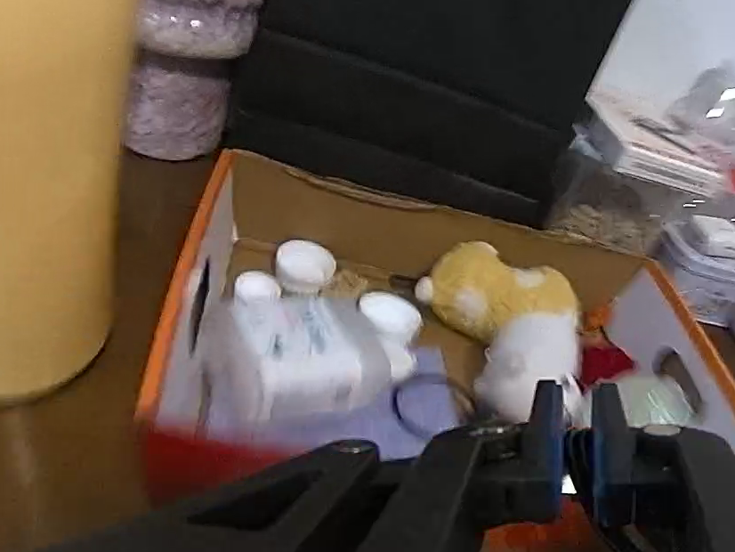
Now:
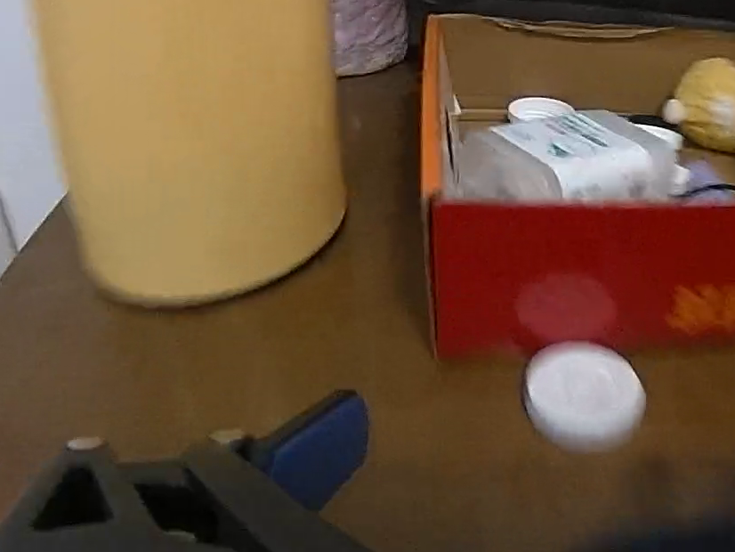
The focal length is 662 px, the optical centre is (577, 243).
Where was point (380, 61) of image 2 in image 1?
[190, 152]
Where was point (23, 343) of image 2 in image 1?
out of view
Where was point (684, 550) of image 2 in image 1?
out of view
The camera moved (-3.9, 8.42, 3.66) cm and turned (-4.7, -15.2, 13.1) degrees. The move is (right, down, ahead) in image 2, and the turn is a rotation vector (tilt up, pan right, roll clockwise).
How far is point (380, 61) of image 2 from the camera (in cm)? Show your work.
In image 1: (190, 152)
Lens distortion: too large to triangulate
Depth ≈ 47.6 cm
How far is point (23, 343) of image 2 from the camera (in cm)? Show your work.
In image 1: out of view, so can't triangulate
Depth ≈ 20.4 cm
